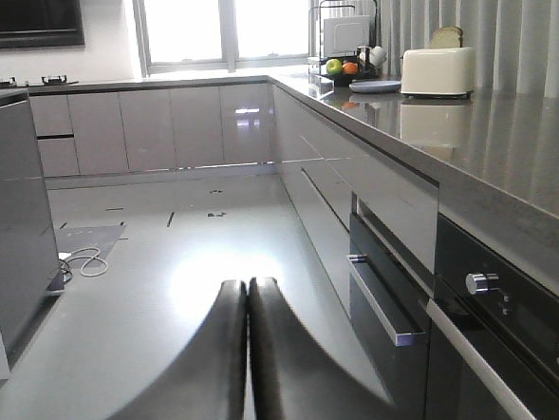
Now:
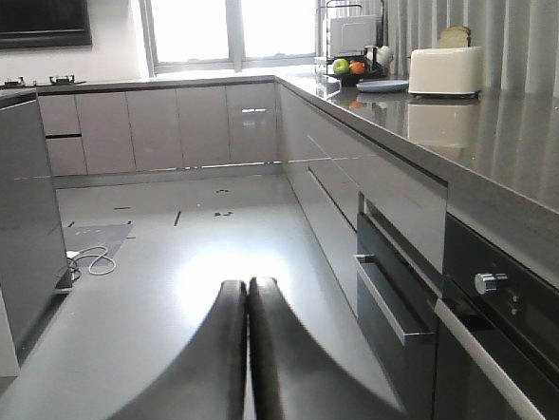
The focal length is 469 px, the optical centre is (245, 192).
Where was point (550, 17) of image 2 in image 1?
[541, 18]
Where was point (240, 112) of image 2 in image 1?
[234, 113]
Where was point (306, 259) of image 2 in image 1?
[299, 260]
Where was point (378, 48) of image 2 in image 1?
[370, 49]
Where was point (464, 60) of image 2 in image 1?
[456, 60]
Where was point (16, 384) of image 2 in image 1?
[7, 387]
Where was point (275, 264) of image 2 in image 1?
[269, 265]
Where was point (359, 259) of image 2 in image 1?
[351, 260]
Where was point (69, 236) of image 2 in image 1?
[61, 237]
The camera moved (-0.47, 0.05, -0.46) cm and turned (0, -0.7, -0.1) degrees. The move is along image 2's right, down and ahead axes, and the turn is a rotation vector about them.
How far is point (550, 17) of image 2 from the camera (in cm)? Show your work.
In image 1: (541, 18)
Lens distortion: small
With the camera's turn undone = (541, 18) rotated by (0, 0.7, 0.1) degrees = (549, 17)
Parallax in x = 549 - 550 = -1 px, too small to triangulate
Depth ≈ 140.8 cm
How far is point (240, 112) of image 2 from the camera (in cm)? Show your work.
In image 1: (234, 113)
Lens distortion: small
With the camera's turn undone = (234, 113) rotated by (0, 0.7, 0.1) degrees = (240, 113)
Parallax in y = 113 - 112 = 1 px, too small to triangulate
Depth ≈ 383.0 cm
